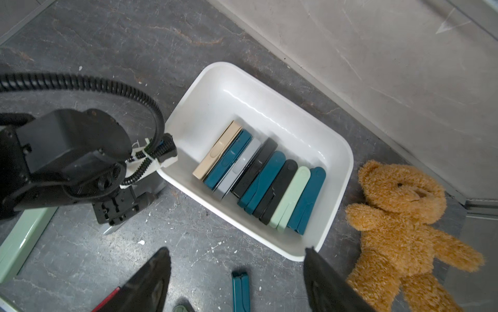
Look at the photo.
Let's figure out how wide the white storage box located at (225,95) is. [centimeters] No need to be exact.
25 centimeters

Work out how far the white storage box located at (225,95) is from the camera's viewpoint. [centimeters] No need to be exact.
40 centimeters

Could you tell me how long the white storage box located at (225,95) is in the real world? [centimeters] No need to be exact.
35 centimeters

